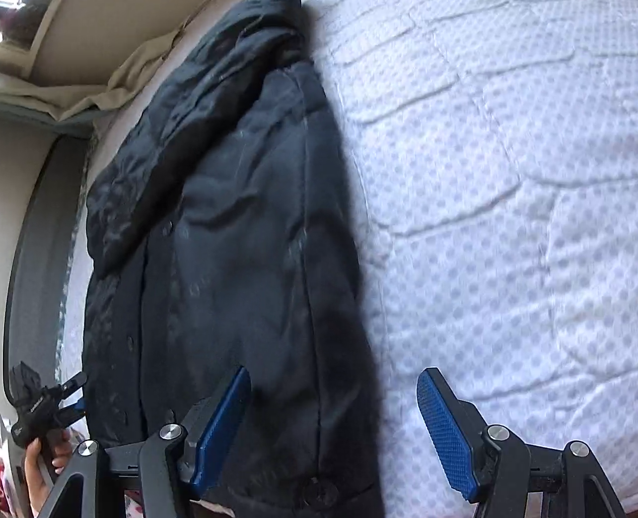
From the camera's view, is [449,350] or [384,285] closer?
[449,350]

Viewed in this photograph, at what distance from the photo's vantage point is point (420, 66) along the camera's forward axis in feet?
0.489

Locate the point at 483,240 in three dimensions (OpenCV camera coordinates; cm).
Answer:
(6.6, -0.9, 11.3)

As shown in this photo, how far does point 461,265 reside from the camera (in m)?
0.116

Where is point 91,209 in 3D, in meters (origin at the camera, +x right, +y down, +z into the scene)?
(-0.401, -0.100, 0.431)

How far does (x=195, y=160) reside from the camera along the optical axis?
242 millimetres

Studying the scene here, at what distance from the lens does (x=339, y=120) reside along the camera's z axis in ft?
0.600

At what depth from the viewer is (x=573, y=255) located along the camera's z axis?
0.086 m

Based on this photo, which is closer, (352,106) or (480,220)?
(480,220)

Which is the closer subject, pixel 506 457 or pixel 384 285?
pixel 506 457

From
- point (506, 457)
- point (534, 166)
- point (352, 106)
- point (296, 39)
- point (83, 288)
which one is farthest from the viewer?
point (83, 288)

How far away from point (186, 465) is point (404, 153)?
155 mm

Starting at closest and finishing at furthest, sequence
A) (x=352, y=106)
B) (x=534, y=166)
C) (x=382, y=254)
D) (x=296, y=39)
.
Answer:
(x=534, y=166)
(x=382, y=254)
(x=352, y=106)
(x=296, y=39)

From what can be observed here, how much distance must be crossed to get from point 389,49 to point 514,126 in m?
0.108

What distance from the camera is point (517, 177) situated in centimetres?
10.8

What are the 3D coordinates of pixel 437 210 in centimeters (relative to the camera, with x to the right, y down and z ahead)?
(5.2, -2.2, 12.8)

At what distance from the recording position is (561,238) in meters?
0.090

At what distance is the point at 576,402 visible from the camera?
2.79 inches

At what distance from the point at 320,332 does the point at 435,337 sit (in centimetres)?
4.7

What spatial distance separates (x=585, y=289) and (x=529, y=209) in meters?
0.040

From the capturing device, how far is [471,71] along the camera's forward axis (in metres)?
0.127

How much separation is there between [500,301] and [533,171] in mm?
58

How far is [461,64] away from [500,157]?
0.065 m
